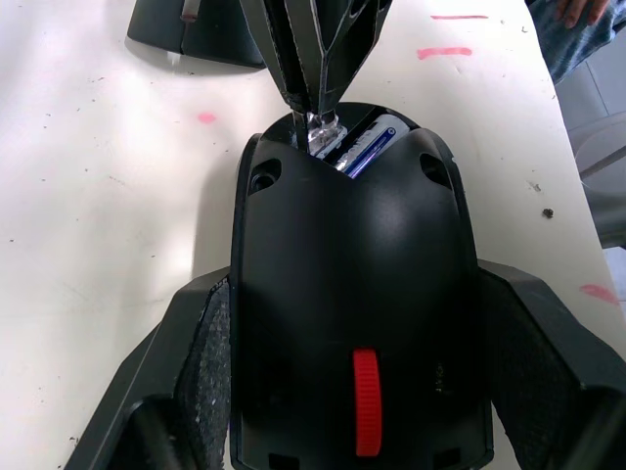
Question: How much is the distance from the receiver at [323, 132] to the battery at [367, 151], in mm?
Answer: 12 millimeters.

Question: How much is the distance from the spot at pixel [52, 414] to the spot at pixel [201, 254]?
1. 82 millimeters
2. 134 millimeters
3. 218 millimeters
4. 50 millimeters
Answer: 4

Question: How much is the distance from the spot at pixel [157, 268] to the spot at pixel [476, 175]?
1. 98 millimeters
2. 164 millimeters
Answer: 1

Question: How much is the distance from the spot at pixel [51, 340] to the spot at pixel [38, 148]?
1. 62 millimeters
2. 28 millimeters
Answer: 1

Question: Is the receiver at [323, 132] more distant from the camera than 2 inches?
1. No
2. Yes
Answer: 2

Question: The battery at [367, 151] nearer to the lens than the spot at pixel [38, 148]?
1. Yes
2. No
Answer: 1

